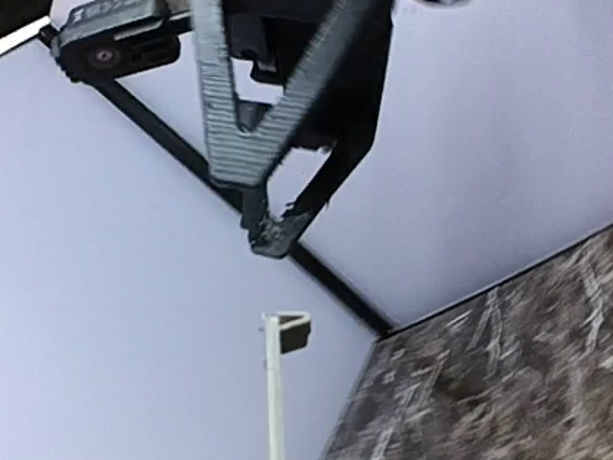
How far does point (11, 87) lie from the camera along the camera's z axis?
84.9 centimetres

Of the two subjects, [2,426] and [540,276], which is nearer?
[2,426]

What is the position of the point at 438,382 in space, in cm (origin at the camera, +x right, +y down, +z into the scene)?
(21.8, 24.6, 78.3)

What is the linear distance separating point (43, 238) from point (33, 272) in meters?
0.064

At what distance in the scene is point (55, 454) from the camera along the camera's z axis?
0.602 metres

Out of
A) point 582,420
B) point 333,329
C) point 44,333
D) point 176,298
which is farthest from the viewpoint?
point 333,329

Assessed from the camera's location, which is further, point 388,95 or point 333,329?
point 333,329

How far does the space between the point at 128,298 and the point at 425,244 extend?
1.742 ft

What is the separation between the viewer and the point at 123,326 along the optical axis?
0.748 meters

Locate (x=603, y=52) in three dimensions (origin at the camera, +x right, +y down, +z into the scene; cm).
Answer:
(38.9, -23.0, 55.5)

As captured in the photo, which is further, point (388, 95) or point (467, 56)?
point (388, 95)

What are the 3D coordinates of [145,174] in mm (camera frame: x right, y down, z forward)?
(-299, -104, 905)

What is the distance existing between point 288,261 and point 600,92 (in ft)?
2.028

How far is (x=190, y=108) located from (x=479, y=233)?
22.80 inches

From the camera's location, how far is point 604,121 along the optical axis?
61.2 centimetres

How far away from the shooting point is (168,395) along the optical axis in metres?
0.727

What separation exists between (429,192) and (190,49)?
1.583ft

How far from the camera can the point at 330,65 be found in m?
0.133

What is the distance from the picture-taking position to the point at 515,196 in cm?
76.5

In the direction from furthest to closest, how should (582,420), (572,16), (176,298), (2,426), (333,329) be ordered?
(333,329)
(176,298)
(2,426)
(572,16)
(582,420)

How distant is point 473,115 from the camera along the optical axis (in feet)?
2.328

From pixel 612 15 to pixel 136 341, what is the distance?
32.27 inches

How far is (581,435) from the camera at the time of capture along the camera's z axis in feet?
1.434
